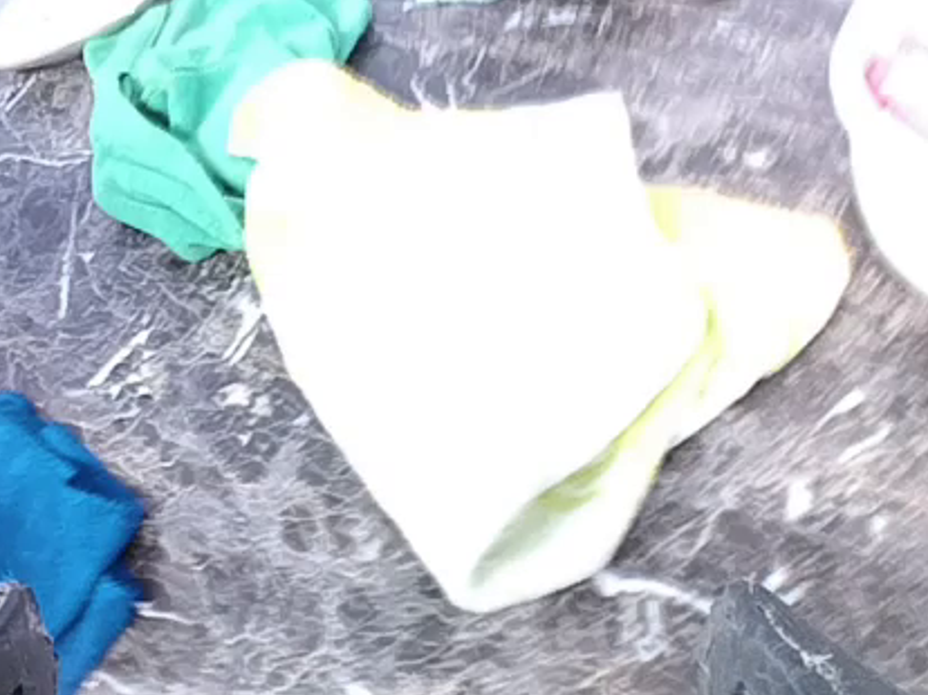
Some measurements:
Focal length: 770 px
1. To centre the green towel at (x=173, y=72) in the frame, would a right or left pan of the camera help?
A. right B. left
B. left
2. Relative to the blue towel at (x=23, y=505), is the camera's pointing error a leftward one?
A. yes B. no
B. no
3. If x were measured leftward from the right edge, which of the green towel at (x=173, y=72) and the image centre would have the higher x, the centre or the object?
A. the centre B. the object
B. the object
